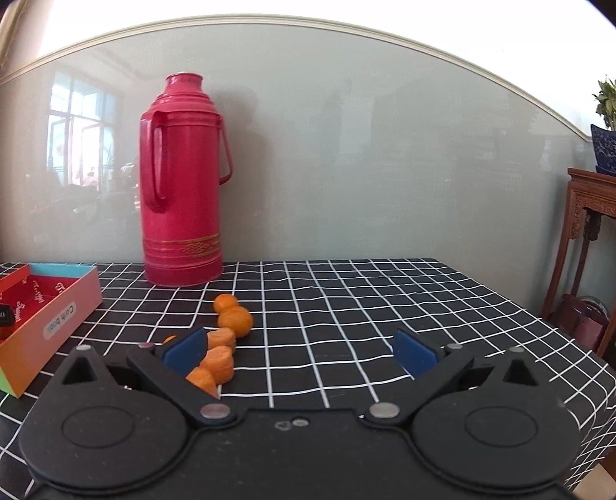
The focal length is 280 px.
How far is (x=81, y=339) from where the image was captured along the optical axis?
0.261m

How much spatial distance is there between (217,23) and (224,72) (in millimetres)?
134

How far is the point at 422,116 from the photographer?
0.562 m

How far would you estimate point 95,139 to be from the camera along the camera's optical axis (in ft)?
1.511

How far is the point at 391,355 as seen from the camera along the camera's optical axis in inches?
11.35

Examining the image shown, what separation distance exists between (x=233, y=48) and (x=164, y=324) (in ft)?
1.763

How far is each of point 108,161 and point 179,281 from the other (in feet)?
1.079

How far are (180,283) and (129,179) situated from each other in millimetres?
272

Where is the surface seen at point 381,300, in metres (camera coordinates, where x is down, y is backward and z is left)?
(0.061, -0.423, -0.122)

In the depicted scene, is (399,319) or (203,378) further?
(399,319)

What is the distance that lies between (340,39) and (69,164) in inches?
26.34

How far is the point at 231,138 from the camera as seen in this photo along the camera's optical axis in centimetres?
51.7

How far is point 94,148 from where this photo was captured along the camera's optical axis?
466 mm

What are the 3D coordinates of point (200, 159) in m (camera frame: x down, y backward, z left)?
(-0.157, -0.402, 0.155)

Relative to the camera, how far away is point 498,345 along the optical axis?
11.31 inches

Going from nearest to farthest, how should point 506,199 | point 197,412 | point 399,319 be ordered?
point 197,412, point 399,319, point 506,199

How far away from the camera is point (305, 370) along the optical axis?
0.869ft

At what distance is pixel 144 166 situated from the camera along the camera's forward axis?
354 mm

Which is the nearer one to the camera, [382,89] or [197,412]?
[197,412]

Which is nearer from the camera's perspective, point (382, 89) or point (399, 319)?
point (399, 319)

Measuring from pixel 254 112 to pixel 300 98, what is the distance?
9.8 centimetres

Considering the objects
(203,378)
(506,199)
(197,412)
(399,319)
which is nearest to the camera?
(197,412)

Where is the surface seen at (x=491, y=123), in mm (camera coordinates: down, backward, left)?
(-379, -591, -522)
